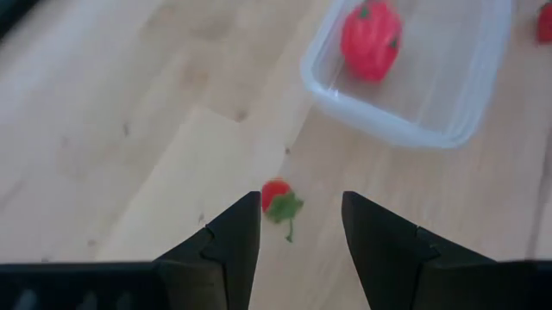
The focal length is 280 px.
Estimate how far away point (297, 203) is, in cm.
20.2
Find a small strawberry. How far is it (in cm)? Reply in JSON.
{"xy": [280, 203], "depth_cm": 19.7}
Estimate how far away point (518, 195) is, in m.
0.210
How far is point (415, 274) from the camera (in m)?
0.060
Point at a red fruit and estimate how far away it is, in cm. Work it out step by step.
Pixel: (373, 27)
Opposite edges: (342, 32), (398, 46)
Span in the image = √((398 - 342)² + (46 - 32)²) = 58 px
Physical span ≈ 4.4 cm
Depth = focal length · physical span / span in the image = 280 · 4.4 / 58 = 21.2 cm
